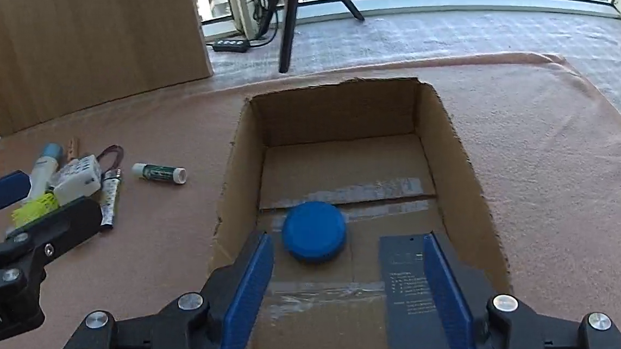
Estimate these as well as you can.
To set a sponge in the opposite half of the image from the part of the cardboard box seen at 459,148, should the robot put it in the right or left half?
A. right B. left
B.
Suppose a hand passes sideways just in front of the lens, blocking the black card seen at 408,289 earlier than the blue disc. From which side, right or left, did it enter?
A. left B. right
B.
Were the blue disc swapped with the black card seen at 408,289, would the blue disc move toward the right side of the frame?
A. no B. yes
B.
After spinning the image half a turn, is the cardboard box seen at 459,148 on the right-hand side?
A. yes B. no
B.
